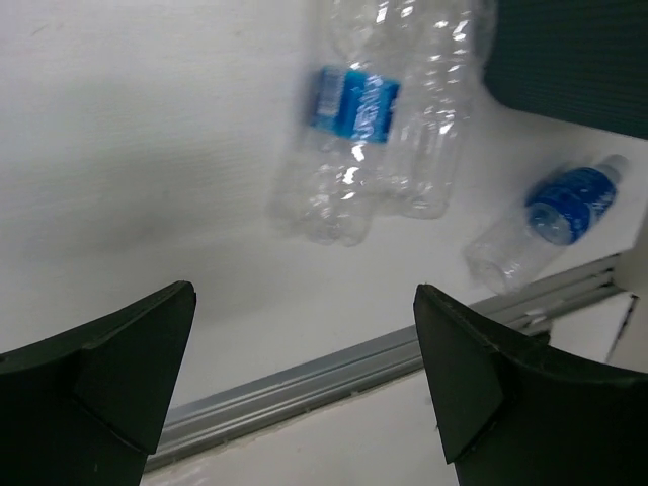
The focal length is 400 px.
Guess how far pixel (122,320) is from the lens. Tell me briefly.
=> Roughly 0.102 m from the viewpoint.
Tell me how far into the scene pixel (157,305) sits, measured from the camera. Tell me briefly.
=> It's 0.117 m away.
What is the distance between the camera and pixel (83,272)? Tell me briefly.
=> It's 0.282 m away.
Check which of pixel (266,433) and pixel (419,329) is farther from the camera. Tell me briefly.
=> Farther: pixel (266,433)
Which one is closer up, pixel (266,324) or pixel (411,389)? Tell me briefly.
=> Pixel (266,324).
